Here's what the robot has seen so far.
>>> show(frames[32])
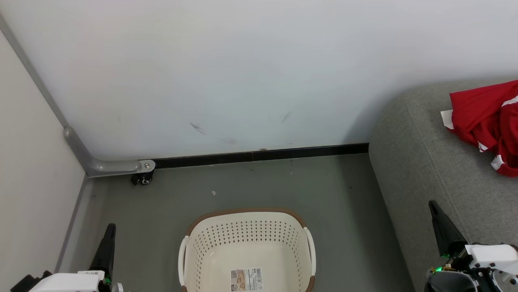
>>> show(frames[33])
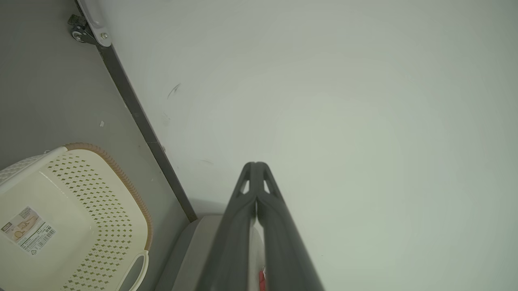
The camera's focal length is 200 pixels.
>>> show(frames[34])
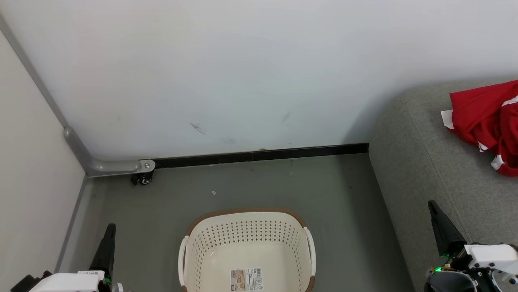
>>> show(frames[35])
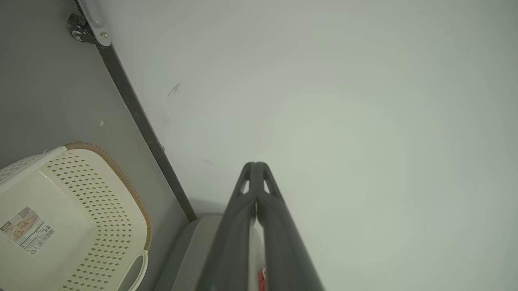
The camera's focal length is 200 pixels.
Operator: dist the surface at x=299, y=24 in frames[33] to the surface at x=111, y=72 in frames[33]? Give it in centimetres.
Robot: 52.7 cm
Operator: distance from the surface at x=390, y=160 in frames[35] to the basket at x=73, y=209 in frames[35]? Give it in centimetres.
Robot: 85.0 cm
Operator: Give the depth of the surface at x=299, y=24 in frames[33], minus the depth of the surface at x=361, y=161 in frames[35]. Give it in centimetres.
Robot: -18.2 cm
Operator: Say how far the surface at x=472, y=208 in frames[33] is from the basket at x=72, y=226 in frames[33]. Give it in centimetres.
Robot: 122.6 cm
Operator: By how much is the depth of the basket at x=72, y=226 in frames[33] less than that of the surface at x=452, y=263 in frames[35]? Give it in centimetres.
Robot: 44.6 cm
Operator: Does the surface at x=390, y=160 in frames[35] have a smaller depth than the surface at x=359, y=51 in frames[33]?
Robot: nope
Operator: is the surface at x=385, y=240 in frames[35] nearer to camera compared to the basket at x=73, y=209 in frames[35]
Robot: nope
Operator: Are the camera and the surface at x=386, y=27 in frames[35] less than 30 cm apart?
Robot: nope
